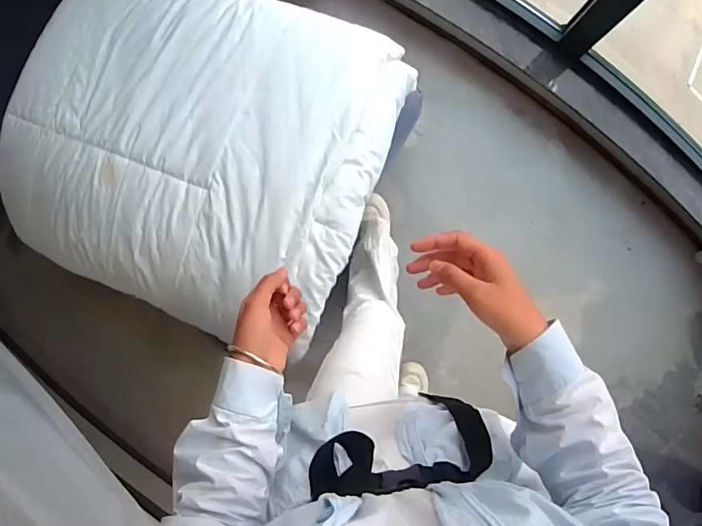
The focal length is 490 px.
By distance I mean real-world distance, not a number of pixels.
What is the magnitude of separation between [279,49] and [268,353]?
517mm

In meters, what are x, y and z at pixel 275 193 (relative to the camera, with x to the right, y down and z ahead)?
(-0.116, -0.106, 0.737)

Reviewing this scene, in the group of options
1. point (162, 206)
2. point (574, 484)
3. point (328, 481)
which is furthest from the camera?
point (162, 206)

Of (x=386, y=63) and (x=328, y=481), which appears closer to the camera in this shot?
(x=328, y=481)

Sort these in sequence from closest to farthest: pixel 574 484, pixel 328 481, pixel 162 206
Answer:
pixel 574 484, pixel 328 481, pixel 162 206

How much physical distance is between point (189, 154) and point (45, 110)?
0.991ft

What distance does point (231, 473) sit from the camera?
412 millimetres

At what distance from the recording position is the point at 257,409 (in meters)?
0.448

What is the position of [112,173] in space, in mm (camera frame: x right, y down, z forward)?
(-395, -149, 730)

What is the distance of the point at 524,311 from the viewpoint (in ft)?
1.344

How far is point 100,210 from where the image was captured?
0.744 meters

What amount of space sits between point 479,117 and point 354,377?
898 mm

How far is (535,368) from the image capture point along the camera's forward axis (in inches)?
15.69

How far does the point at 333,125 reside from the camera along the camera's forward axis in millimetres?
744

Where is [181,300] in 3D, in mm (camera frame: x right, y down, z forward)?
(-287, 65, 790)

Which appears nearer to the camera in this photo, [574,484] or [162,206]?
[574,484]

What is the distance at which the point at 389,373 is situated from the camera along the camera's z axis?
2.622ft

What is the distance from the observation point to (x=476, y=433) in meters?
0.492

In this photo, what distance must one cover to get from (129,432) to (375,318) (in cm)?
103.1

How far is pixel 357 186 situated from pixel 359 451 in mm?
425

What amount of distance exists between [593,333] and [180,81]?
4.167ft

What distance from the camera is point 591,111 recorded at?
1.181 meters
